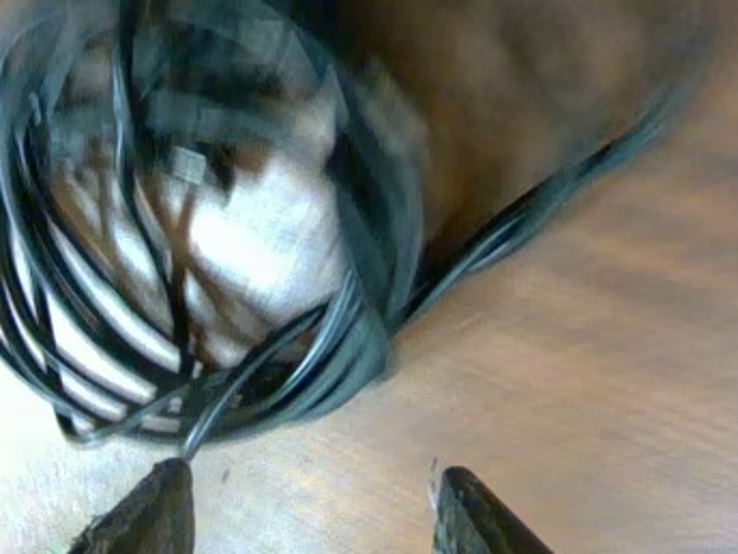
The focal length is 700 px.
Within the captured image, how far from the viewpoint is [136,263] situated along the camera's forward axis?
171 mm

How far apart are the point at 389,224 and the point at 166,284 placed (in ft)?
0.234

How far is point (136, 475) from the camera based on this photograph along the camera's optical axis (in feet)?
0.709

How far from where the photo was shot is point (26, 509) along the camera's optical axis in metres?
0.272

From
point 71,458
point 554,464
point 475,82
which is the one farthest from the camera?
point 71,458

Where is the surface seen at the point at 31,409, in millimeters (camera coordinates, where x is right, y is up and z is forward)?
(-118, -46, 237)

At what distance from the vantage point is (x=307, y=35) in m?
0.117

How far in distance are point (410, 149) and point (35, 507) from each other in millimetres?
228

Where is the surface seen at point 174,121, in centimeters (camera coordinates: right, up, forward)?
(-4.1, 3.2, 14.2)

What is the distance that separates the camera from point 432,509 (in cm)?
15.7

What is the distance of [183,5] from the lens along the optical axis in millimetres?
130

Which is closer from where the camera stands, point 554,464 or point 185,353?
point 554,464

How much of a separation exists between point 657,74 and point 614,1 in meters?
0.012

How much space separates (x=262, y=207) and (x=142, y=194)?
3.5 cm

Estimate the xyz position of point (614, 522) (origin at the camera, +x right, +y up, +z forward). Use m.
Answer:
(0.045, -0.046, 0.135)

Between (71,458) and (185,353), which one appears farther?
(71,458)

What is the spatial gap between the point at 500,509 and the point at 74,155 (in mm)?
133

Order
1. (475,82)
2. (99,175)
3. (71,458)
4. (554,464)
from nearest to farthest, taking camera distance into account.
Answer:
(475,82), (554,464), (99,175), (71,458)

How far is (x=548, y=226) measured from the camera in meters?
0.117

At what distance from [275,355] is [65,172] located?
0.072m

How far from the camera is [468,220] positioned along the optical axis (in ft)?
0.406

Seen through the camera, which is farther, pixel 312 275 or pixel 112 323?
pixel 112 323

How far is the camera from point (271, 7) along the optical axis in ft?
0.389
